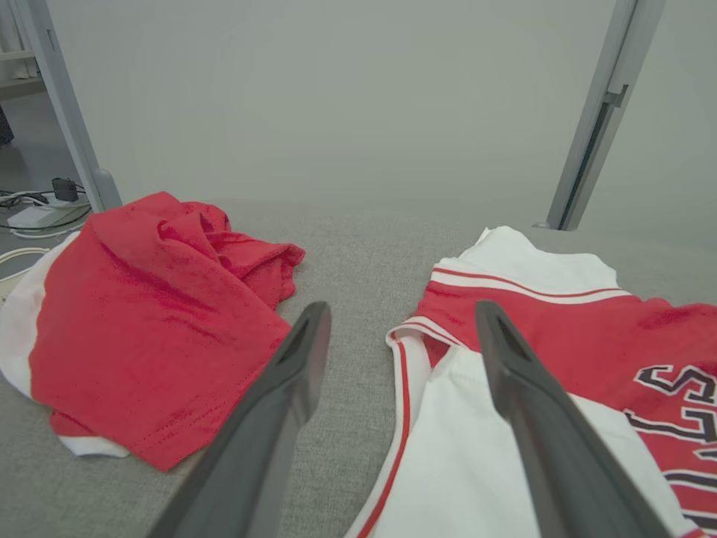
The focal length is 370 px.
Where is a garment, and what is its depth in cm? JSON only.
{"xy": [140, 331], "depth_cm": 19.7}
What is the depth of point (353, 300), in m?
0.280
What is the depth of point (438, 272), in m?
0.300
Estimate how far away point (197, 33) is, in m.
0.631
